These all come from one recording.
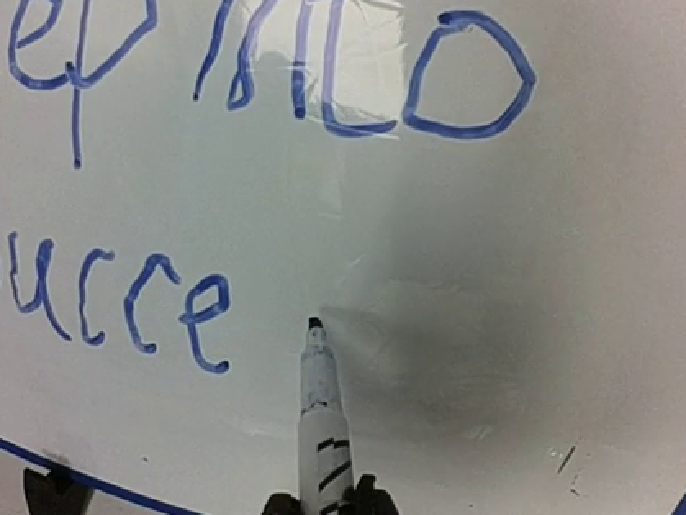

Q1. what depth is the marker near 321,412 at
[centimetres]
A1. 10.7 centimeters

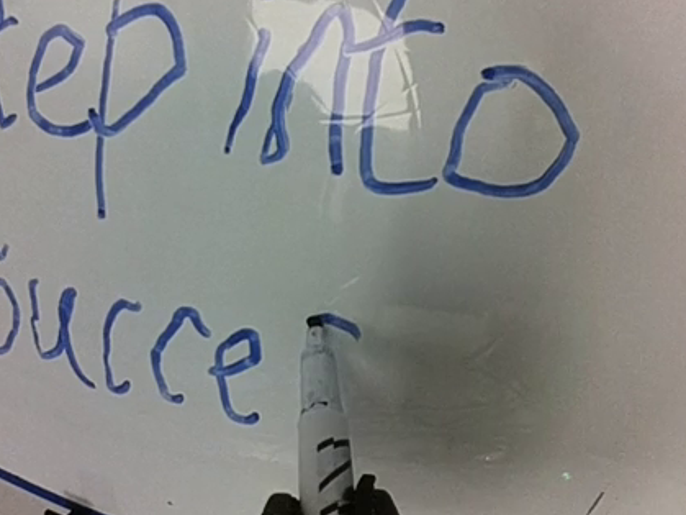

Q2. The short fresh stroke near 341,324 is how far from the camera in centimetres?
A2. 13.9 centimeters

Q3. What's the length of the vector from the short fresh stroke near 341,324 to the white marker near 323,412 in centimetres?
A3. 3.5 centimeters

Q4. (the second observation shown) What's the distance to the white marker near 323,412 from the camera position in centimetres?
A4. 10.7 centimeters

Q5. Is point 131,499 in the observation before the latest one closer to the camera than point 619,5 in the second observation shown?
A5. no

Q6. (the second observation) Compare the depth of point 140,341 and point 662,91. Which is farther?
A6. point 140,341

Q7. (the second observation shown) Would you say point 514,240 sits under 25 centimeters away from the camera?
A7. yes

